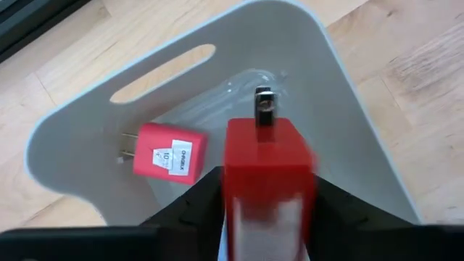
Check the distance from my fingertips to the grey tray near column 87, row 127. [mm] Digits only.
81
